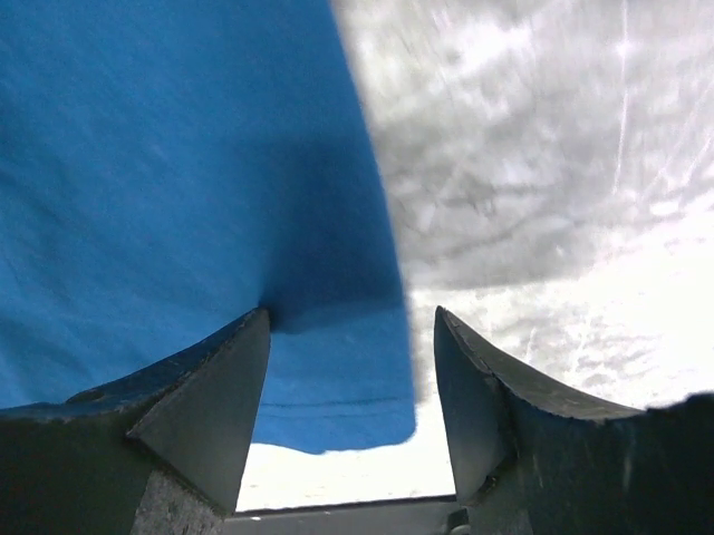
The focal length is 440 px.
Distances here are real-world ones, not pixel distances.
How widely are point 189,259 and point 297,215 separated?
1.54 inches

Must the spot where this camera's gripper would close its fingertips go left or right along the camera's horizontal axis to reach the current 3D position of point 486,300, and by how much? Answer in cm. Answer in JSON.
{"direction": "right", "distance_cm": 5.2}

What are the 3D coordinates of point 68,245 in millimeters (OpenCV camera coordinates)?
(-93, -6, 135)

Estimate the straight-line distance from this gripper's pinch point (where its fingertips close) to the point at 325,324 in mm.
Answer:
20

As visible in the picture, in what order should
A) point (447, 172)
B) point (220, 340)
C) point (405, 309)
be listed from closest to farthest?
point (220, 340) < point (447, 172) < point (405, 309)

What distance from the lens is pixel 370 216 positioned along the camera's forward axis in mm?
140

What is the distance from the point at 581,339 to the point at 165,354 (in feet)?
0.559

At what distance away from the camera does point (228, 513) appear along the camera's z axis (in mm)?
108

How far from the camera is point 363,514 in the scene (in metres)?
0.267

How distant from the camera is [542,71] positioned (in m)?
0.119

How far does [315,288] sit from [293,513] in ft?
0.586

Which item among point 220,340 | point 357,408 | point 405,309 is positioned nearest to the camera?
point 220,340

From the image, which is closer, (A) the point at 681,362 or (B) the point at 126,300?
(B) the point at 126,300

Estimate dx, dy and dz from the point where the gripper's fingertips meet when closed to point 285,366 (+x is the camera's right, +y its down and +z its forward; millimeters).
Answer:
(-28, 22, 28)

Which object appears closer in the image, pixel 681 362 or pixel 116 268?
pixel 116 268

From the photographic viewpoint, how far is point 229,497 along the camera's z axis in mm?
108

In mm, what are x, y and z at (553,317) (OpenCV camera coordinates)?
(76, 21, 178)

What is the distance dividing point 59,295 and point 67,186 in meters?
0.044

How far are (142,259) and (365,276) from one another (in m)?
0.074

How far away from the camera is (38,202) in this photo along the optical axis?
0.412 feet

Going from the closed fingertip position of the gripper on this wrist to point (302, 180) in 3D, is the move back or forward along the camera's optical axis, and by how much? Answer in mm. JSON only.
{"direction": "back", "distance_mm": 19}

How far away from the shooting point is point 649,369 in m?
0.204

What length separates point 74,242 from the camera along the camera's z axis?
0.135 metres

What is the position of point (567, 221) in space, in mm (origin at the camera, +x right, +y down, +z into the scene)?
(69, -15, 150)

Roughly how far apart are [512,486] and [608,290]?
0.418 ft

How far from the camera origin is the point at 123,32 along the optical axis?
103 mm

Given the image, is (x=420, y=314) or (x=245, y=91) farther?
(x=420, y=314)
